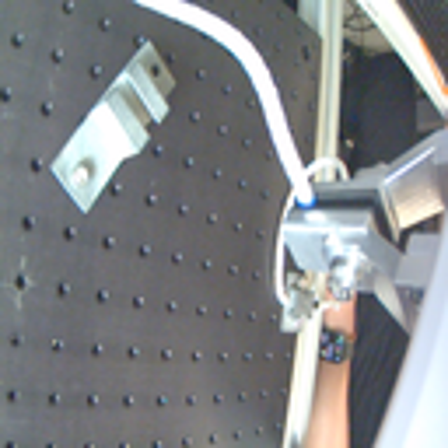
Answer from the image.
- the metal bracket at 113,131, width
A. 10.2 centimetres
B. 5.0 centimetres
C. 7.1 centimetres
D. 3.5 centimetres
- D. 3.5 centimetres
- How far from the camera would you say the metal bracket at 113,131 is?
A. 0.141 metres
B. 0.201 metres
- B. 0.201 metres
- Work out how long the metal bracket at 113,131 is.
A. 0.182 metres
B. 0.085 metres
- B. 0.085 metres
